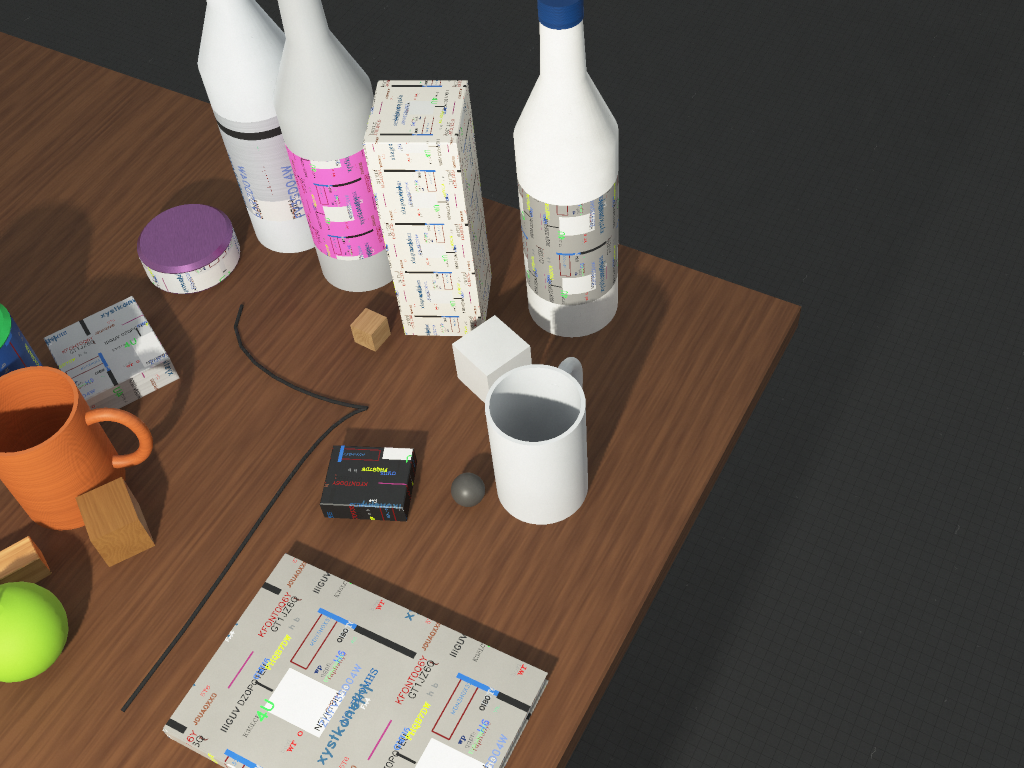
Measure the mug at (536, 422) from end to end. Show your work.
Real size: about 11.8 cm
Edge pixels: (531, 365), (545, 523)
Apparent size = sqrt((545 - 531)^2 + (523 - 365)^2) = 159 px
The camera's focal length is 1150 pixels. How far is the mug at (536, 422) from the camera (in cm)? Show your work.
Depth = focal length * real size / apparent size = 1150 * 11.8 / 159 = 85.3 cm
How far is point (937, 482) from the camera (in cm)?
182.2
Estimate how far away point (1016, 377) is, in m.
1.934
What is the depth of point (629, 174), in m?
2.300
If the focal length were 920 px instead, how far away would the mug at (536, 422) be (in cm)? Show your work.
Depth = focal length * real size / apparent size = 920 * 11.8 / 159 = 68.3 cm
